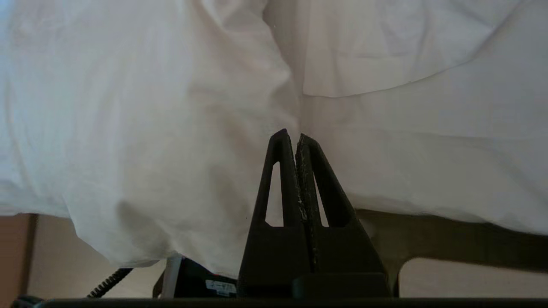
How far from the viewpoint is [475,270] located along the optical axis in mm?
227

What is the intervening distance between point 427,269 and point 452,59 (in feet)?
0.581

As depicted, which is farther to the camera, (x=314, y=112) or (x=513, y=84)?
(x=314, y=112)

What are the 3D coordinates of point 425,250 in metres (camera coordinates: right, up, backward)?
(0.139, -0.086, -0.254)

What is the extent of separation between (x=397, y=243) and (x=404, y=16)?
0.649ft

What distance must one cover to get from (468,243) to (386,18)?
7.81 inches

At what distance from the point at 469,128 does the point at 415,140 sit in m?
0.034

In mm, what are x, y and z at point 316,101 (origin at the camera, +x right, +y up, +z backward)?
(34, 46, -229)

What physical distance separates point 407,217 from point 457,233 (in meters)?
0.042

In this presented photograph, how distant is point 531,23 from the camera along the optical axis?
16.3cm

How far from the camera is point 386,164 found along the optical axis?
0.222m

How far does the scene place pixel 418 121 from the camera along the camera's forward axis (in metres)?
0.203

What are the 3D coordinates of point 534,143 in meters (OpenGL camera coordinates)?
(0.167, 0.009, -0.177)

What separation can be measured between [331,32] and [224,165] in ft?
0.449

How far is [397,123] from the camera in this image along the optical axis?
21.1 cm

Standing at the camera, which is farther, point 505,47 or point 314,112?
point 314,112

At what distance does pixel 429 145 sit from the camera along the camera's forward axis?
205 mm

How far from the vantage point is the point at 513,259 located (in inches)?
8.76

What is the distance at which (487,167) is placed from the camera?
0.193 metres

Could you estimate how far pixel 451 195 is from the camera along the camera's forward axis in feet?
0.690
